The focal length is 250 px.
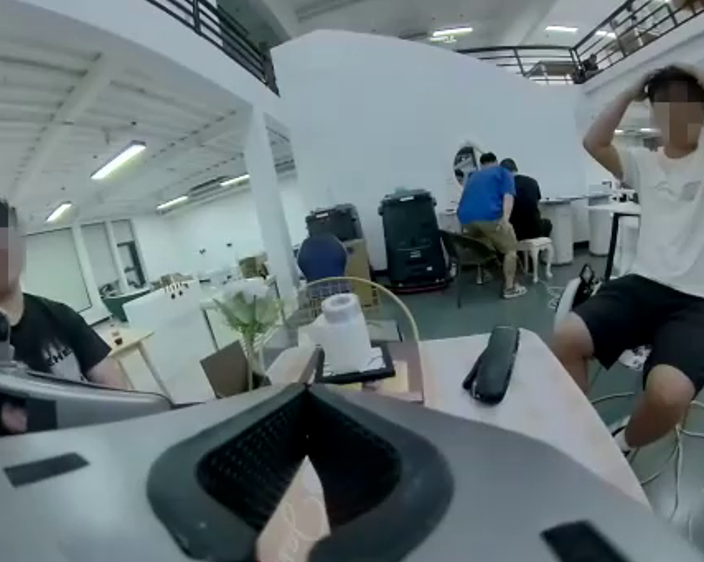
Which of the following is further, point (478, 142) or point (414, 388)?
point (478, 142)

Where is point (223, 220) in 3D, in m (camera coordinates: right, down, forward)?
(-2.498, -1.177, 4.330)

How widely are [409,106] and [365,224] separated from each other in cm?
155.0

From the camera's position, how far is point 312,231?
2.513 metres

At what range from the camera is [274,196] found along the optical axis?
7.789 feet

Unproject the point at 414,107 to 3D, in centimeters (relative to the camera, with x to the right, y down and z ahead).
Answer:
(80.9, -202.8, 255.8)

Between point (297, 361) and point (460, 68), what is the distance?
3637 millimetres

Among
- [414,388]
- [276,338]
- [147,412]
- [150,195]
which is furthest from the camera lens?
[150,195]

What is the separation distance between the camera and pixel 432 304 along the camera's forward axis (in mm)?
2297

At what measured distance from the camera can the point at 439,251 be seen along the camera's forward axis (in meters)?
2.427

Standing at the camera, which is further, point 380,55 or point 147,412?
point 380,55

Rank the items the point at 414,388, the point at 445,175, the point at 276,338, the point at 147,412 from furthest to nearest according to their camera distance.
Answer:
the point at 445,175 > the point at 276,338 > the point at 414,388 > the point at 147,412

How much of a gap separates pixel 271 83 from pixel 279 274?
104.40 inches

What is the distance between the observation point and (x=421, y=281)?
254.2cm

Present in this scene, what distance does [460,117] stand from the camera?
2547mm

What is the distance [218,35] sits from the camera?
1626 mm

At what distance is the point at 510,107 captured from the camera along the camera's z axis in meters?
2.438

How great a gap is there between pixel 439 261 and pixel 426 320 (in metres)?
0.703

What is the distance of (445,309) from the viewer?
84.68 inches

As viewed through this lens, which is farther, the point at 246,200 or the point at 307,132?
the point at 246,200

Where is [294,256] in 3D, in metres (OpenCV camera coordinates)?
(-0.651, -0.276, 2.746)

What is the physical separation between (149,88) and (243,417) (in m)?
2.654

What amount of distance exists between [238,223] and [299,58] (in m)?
3.009
